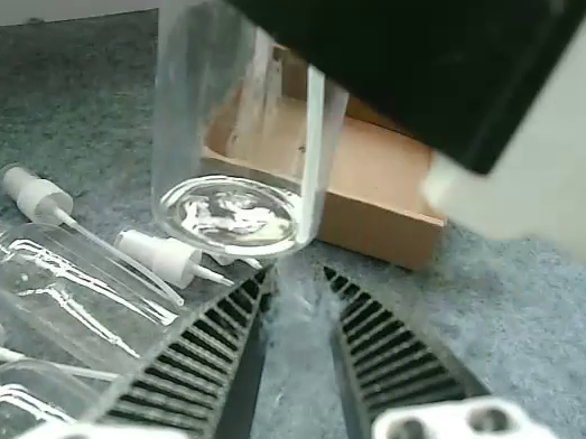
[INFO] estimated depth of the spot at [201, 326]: 10.8 cm.
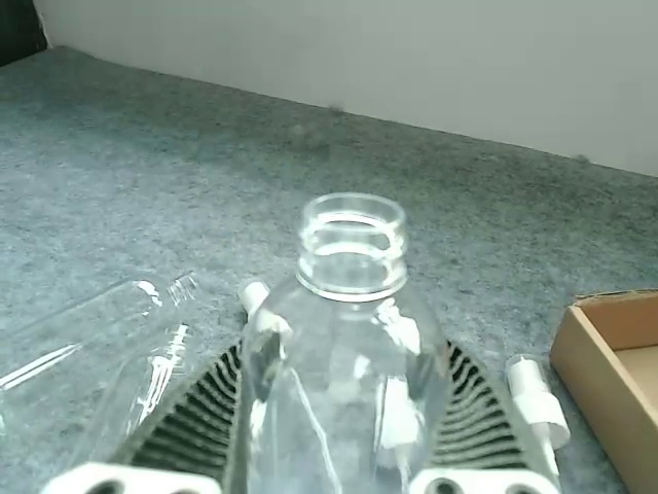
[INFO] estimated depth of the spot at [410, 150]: 42.4 cm.
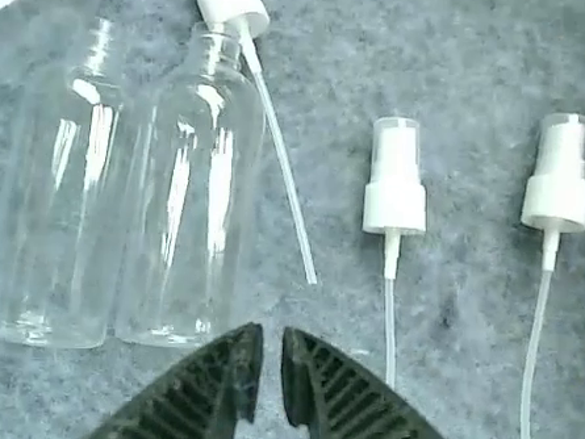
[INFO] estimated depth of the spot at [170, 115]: 23.3 cm.
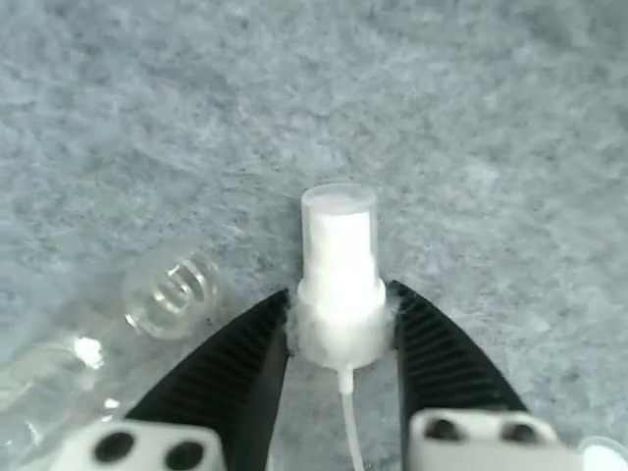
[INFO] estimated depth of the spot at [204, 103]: 10.2 cm.
